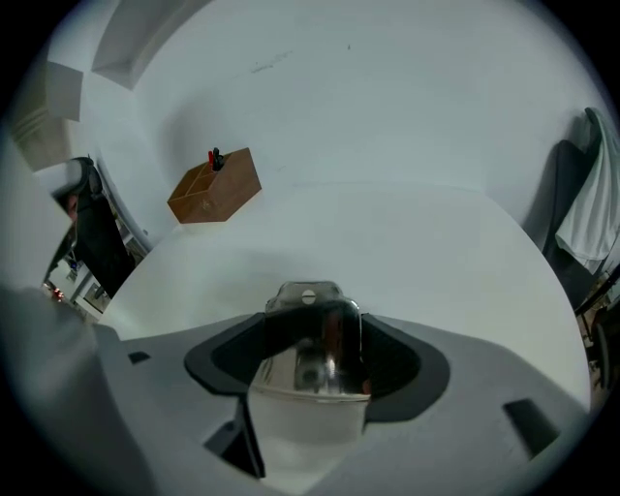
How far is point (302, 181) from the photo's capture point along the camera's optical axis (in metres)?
0.347

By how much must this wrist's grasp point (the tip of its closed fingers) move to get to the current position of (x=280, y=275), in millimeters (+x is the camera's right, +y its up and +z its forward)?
(-34, 12, 83)

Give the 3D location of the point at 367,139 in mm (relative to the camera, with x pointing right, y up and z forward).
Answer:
(114, 214, 248)

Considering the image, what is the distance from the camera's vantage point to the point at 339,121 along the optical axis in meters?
0.237

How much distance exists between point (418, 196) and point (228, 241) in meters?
0.381

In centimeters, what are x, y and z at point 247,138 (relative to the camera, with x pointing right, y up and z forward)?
(-15.5, 25.9, 29.2)

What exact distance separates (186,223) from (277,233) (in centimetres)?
28.6

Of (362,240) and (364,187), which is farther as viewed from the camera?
(364,187)

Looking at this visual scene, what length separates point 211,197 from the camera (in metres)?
0.239

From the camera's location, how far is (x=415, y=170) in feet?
0.857

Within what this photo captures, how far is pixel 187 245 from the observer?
0.864 ft

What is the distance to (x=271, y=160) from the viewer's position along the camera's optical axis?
0.324m

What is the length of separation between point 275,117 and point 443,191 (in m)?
0.400

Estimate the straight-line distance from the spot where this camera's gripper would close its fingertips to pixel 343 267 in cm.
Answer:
9.3

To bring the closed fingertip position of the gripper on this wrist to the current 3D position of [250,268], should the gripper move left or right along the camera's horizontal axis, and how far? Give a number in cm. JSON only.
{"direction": "left", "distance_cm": 8.2}

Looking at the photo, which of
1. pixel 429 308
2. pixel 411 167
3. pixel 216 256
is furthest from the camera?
pixel 411 167

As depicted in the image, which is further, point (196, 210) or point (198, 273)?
point (196, 210)

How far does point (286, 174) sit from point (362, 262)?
11.27 inches

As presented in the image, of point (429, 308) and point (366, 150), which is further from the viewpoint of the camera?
point (366, 150)

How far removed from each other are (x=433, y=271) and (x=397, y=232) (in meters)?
0.076

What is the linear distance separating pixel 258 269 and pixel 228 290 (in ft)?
0.172

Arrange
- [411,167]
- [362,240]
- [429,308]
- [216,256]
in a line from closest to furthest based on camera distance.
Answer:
[429,308] → [362,240] → [216,256] → [411,167]

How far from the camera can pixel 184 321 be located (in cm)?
15.9

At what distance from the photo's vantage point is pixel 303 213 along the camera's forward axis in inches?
10.47

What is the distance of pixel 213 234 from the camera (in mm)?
269

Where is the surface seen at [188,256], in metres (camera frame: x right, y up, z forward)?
(-0.246, -0.024, 0.242)
